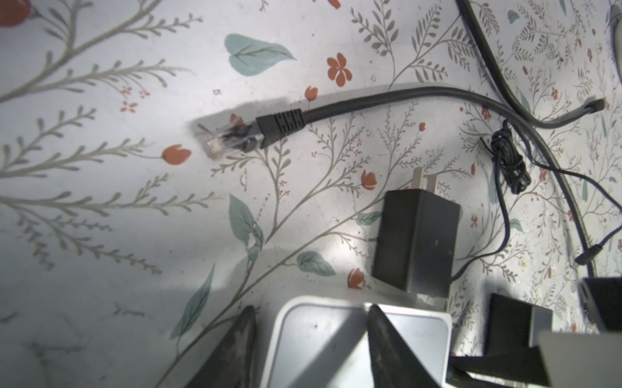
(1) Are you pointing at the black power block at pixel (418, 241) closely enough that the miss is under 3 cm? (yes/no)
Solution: No.
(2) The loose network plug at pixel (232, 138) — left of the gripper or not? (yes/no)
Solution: Yes.
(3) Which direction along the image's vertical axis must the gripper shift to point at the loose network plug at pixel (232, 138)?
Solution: up
